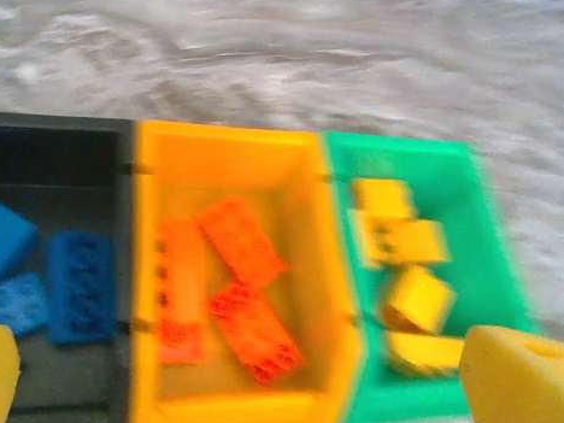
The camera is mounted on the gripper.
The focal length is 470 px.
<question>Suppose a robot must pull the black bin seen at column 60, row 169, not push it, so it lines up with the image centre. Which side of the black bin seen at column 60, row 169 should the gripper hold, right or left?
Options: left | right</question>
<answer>right</answer>
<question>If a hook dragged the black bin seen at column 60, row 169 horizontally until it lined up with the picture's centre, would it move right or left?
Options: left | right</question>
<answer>right</answer>
